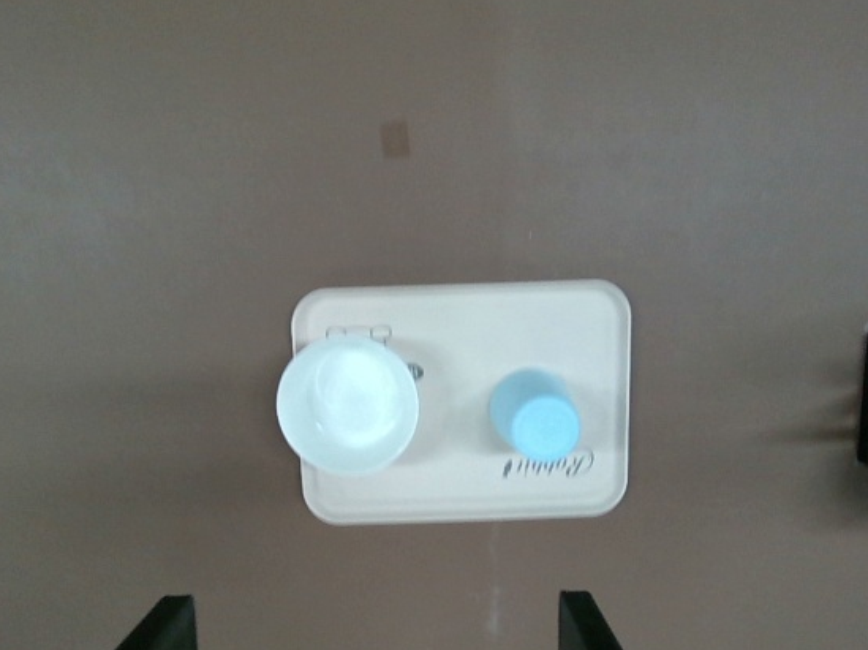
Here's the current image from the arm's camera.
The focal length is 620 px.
<question>If I'm looking through this camera, how far away is the light blue cup at 532,408, in cm?</question>
<answer>48 centimeters</answer>
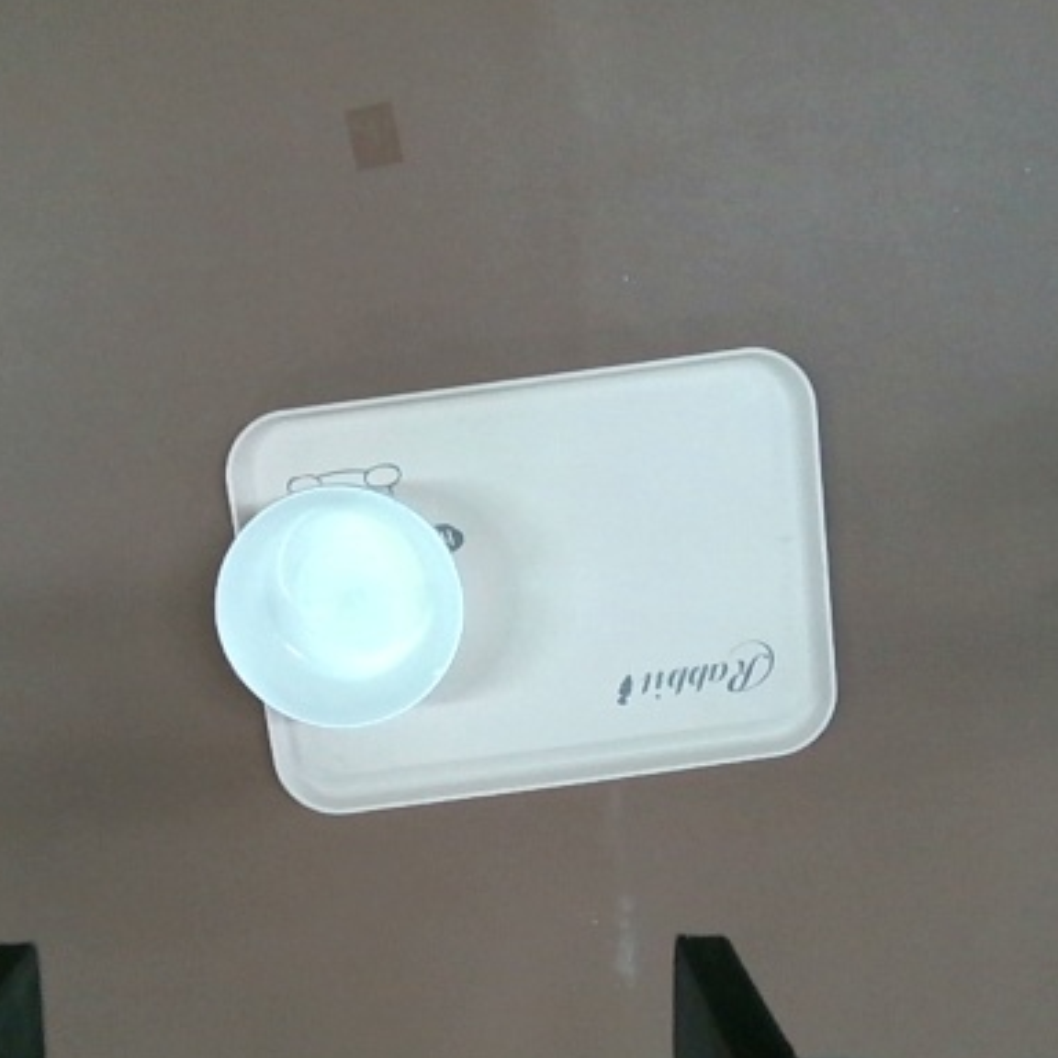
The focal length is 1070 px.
<question>If I'm looking through this camera, how far away is the white bowl at 340,599, in cm?</question>
<answer>55 centimeters</answer>
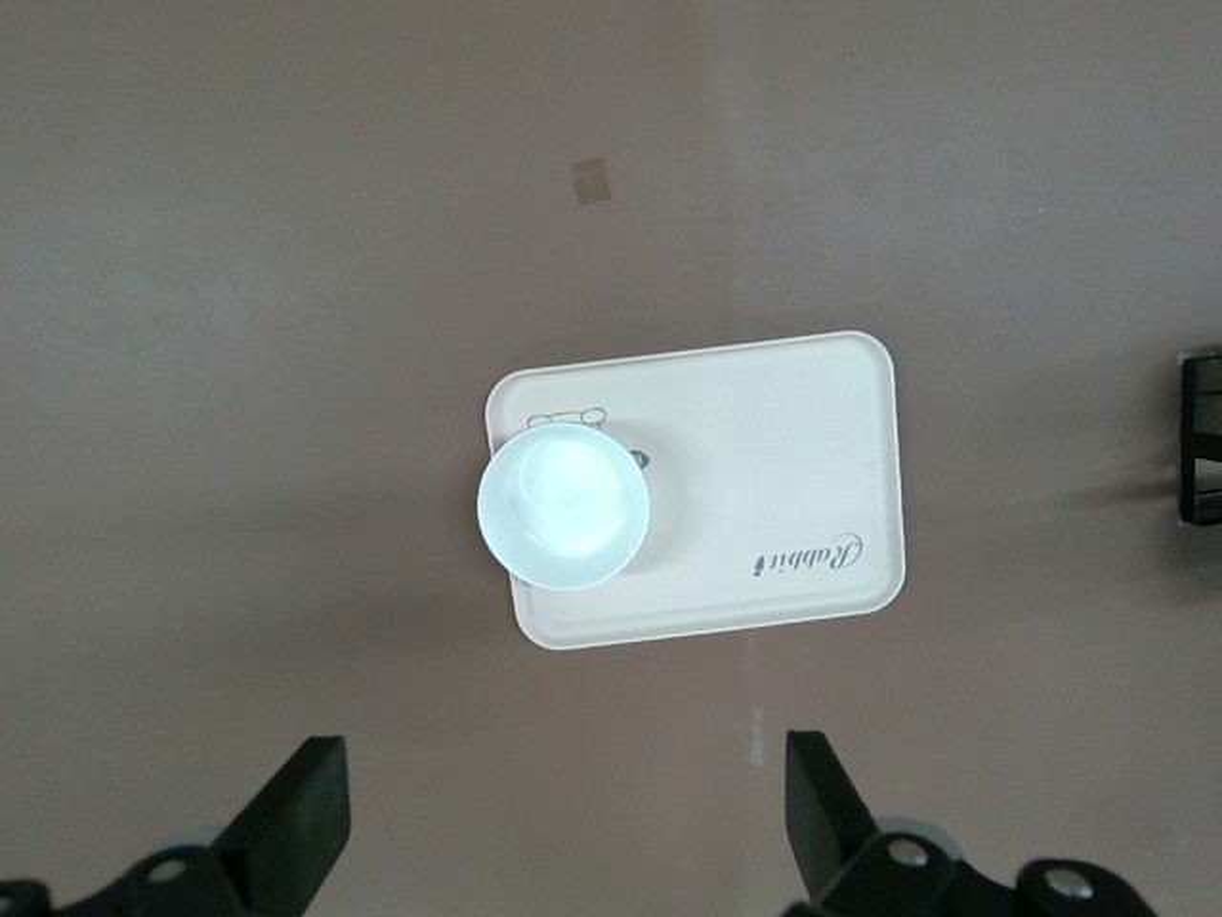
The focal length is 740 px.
<question>If I'm looking through this camera, how far away is the white bowl at 562,488, in cm?</question>
<answer>55 centimeters</answer>
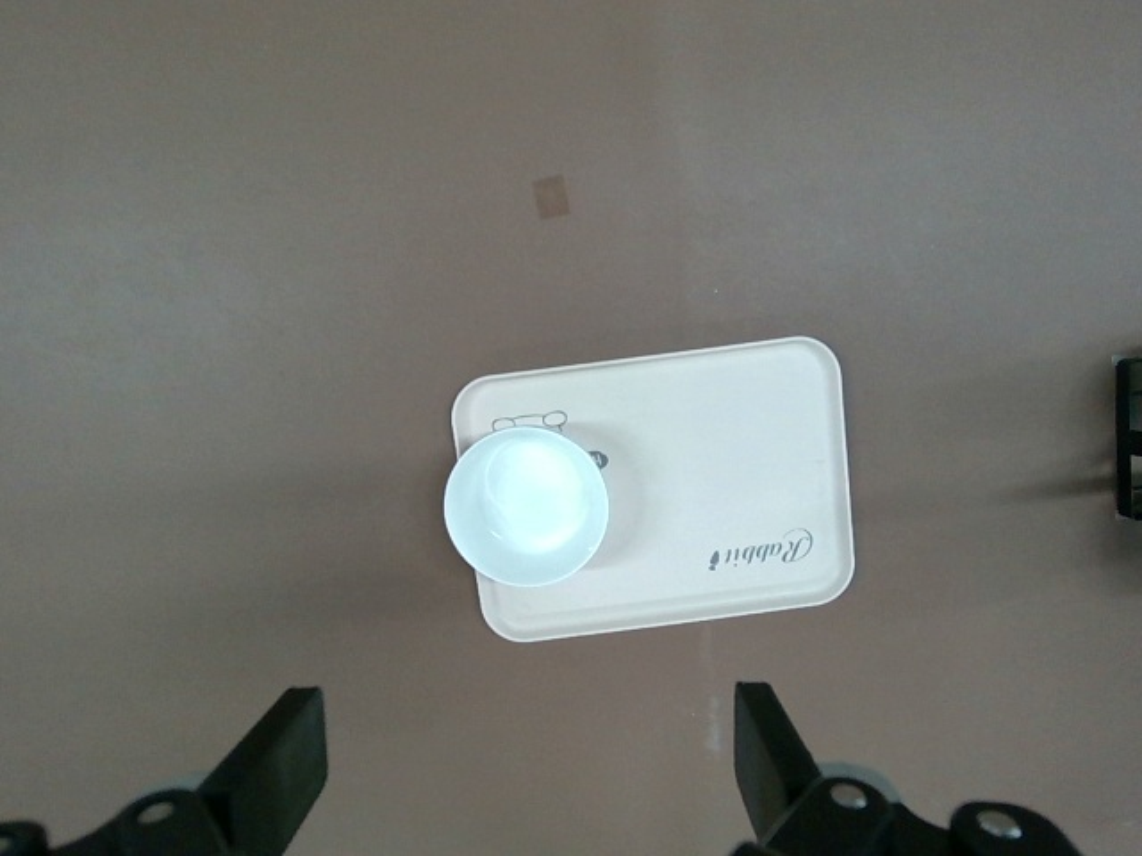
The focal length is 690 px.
<question>If I'm looking through this camera, how far away is the white bowl at 525,494, in cm?</question>
<answer>54 centimeters</answer>
